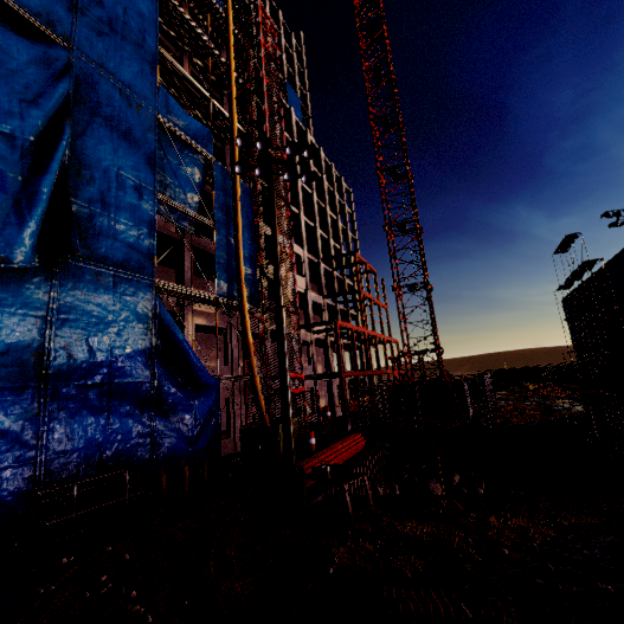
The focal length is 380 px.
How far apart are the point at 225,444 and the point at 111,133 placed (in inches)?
631

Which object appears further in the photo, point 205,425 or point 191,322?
point 191,322

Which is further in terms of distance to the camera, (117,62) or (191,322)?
(191,322)

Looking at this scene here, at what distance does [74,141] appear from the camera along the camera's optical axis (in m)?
13.3

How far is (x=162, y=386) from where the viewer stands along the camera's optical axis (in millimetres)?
15347

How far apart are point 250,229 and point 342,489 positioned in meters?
17.8

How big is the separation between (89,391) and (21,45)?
1102 centimetres

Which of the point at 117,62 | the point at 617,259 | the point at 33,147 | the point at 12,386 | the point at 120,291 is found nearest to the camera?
the point at 12,386

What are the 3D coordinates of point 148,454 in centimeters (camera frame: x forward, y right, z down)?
(1445, -594, 511)

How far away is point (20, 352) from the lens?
36.1 feet

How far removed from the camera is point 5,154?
1098 cm

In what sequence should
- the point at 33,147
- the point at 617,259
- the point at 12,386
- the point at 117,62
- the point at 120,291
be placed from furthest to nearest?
the point at 617,259 > the point at 117,62 > the point at 120,291 > the point at 33,147 > the point at 12,386

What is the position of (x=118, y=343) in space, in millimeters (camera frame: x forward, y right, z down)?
(13888, -6854, 1080)

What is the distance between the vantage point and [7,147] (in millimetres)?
11046

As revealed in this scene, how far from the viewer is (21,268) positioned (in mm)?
11259

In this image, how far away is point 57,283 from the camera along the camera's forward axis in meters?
12.1

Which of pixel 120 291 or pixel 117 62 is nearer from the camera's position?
pixel 120 291

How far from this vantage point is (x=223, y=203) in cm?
2119

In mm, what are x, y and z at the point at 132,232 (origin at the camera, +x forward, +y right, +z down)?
(15056, -7083, -3166)

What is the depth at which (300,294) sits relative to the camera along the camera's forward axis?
35.4 meters

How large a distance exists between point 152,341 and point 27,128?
8.01 m

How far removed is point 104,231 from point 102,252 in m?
0.84

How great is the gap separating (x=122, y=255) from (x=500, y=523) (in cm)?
1445
